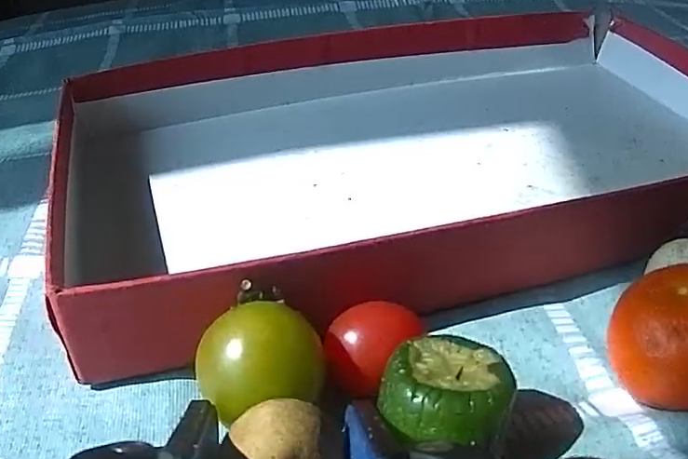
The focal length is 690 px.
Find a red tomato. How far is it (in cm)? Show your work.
Position in the image: (359, 344)
Opposite edges: (334, 384), (396, 305)
Apparent size = √((396 − 334)² + (384 − 305)²) = 100 px
Actual size ≈ 2.7 cm
Distance = focal length × actual size / apparent size = 690 × 2.7 / 100 = 18.6 cm
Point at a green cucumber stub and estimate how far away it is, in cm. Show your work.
Position in the image: (447, 390)
Opposite edges: (380, 387), (514, 392)
Apparent size = √((514 − 380)² + (392 − 387)²) = 134 px
Actual size ≈ 3.0 cm
Distance = focal length × actual size / apparent size = 690 × 3.0 / 134 = 15.4 cm
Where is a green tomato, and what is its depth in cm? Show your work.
Position in the image: (261, 353)
Opposite edges: (196, 373), (319, 341)
Apparent size = √((319 − 196)² + (373 − 341)²) = 127 px
Actual size ≈ 3.1 cm
Distance = focal length × actual size / apparent size = 690 × 3.1 / 127 = 16.8 cm
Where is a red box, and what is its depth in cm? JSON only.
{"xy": [432, 168], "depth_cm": 29.1}
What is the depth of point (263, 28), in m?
0.494
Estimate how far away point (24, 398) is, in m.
0.188
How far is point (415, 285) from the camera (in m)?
0.202
